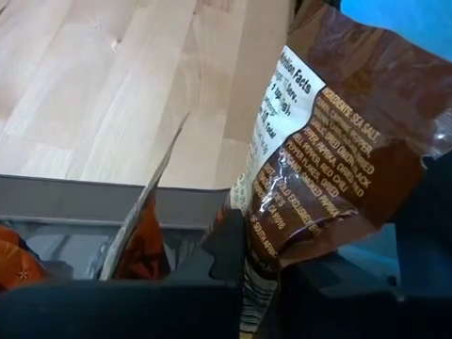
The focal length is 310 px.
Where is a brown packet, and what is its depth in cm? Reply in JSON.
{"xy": [373, 106], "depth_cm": 6.9}
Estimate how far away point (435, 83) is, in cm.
6.3
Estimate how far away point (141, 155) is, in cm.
20.7
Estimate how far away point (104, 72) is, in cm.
22.3
